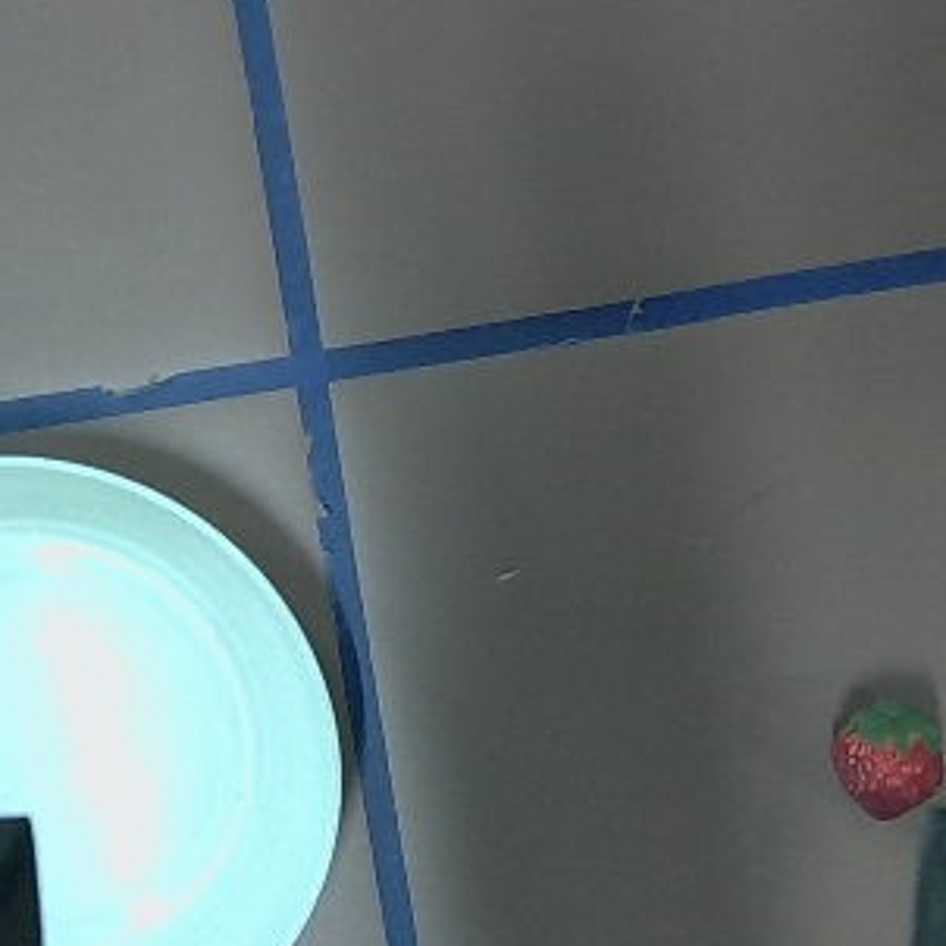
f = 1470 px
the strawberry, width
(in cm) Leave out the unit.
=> 3.2
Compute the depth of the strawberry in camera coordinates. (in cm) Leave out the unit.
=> 43.7
